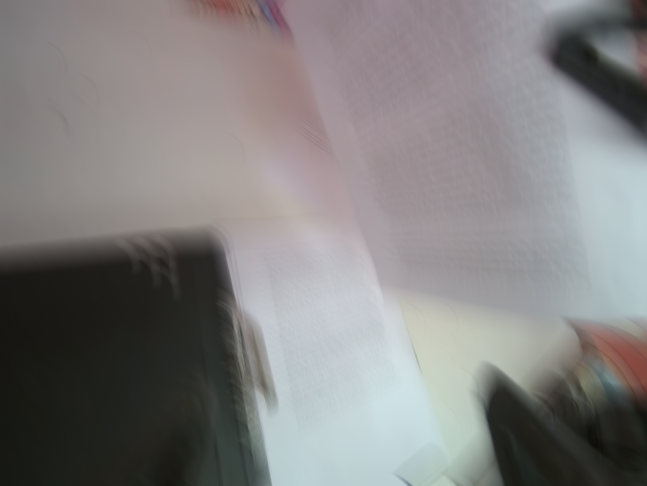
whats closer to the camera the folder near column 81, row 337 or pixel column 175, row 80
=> The folder near column 81, row 337.
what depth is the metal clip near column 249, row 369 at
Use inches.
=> 11.1 inches.
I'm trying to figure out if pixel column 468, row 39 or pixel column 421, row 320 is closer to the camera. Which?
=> Pixel column 468, row 39.
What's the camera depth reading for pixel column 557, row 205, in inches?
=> 5.5 inches.
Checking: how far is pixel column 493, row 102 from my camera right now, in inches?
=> 5.7 inches.
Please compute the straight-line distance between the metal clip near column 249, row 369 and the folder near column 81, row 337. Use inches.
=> 5.5 inches.
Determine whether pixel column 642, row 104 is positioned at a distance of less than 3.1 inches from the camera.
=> No.
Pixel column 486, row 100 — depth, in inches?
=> 5.8 inches.
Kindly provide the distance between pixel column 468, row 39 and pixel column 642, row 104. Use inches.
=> 3.4 inches.
